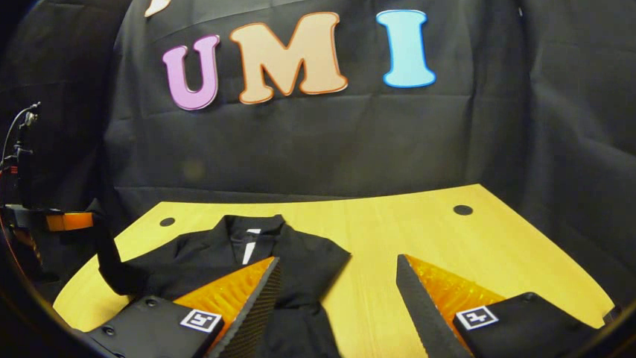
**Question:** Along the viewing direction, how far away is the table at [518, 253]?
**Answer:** 341 mm

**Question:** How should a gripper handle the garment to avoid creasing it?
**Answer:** Pinch it lightly by an edge and move it slowly, without bunching up the fabric.

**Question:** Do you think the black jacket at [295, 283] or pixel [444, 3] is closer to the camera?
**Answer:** the black jacket at [295, 283]

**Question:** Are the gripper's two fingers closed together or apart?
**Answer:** The gripper's fingers are apart, with a gap between them.

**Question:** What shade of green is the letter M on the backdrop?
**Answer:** It isn't green; it's orange.

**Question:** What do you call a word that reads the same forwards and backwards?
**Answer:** A palindrome

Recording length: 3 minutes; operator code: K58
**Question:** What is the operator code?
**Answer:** The operator code is K58.

